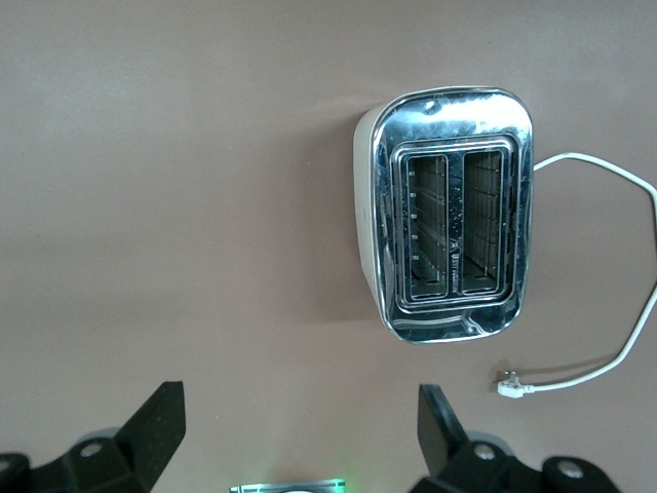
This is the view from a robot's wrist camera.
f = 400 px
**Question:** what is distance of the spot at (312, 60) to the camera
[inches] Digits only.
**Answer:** 19.4

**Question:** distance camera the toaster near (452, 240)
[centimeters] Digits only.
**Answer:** 38.7

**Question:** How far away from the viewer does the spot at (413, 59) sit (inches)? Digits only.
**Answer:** 19.6

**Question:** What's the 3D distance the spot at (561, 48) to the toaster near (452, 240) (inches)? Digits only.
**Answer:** 12.8

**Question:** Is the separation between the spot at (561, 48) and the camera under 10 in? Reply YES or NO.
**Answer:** NO.

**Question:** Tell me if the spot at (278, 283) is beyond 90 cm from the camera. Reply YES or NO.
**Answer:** NO.

